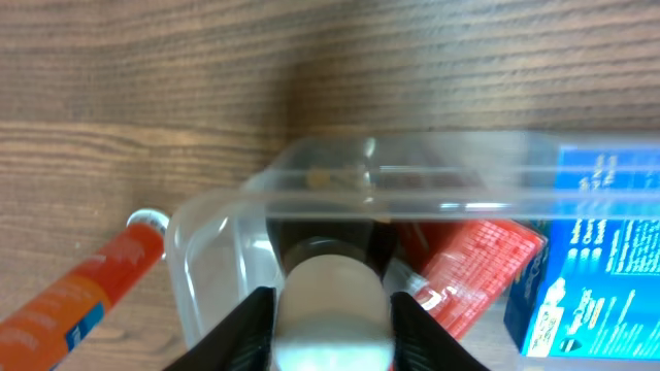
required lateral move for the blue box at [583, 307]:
right
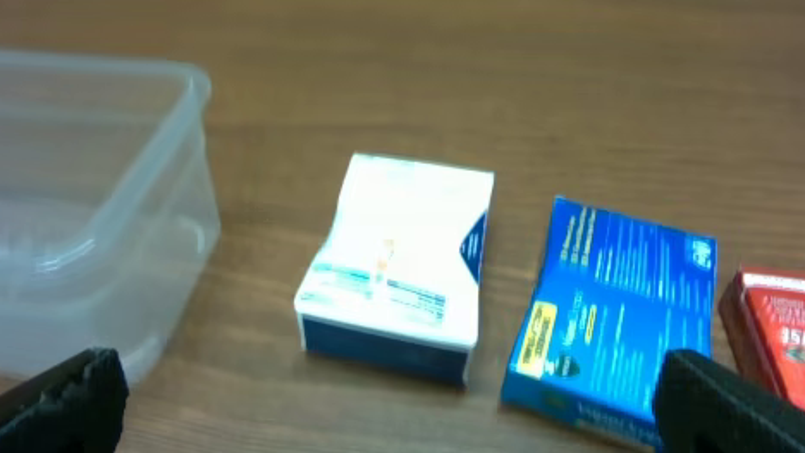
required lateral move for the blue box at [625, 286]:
right
